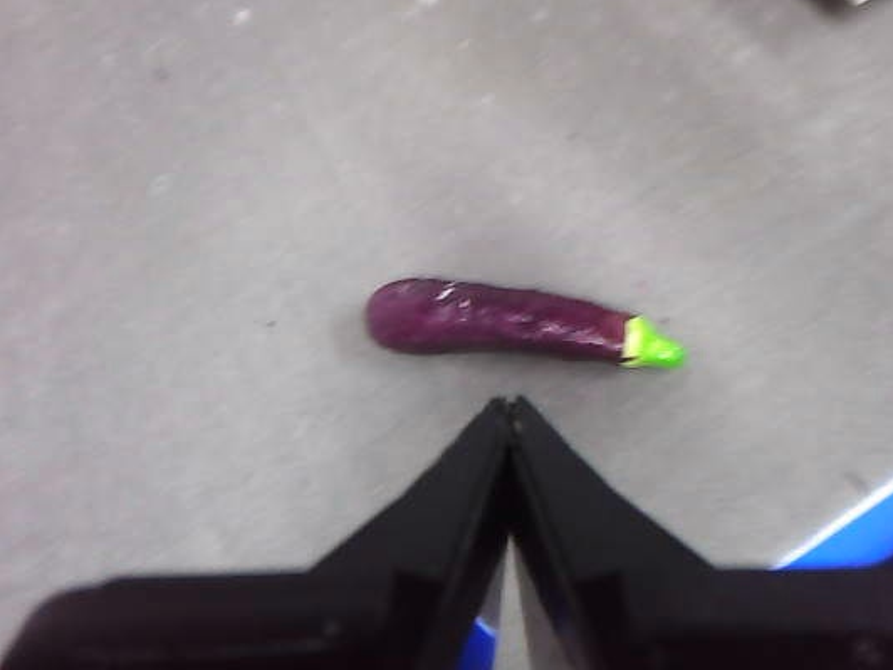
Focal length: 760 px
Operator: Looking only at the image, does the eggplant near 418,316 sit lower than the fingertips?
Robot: no
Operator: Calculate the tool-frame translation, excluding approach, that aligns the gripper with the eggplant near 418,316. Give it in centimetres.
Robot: 4.7 centimetres to the left, then 9.0 centimetres down
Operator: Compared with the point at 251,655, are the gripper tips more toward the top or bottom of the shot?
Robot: top
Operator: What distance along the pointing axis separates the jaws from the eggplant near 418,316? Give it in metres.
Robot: 0.254 metres
